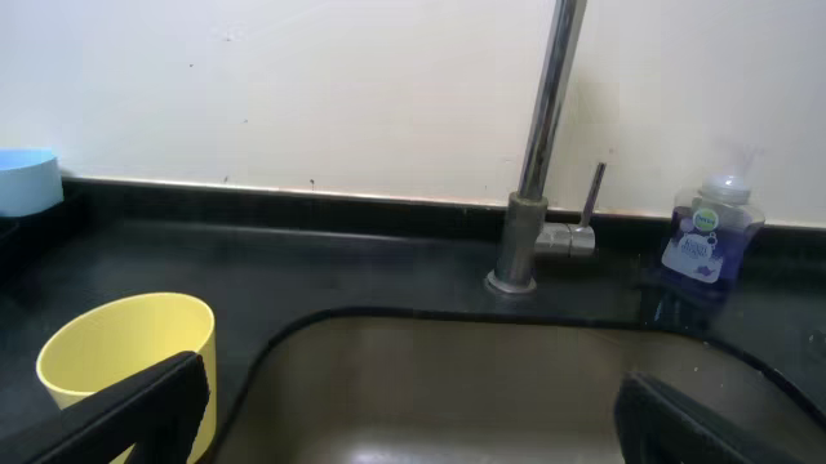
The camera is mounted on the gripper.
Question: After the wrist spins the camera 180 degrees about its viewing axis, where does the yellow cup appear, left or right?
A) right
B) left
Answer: A)

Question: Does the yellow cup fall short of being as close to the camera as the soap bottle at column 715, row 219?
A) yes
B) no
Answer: B)

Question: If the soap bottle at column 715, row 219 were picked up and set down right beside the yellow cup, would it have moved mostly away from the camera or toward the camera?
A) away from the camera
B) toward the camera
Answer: B)

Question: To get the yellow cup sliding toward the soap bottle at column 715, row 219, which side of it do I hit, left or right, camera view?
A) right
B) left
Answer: B)

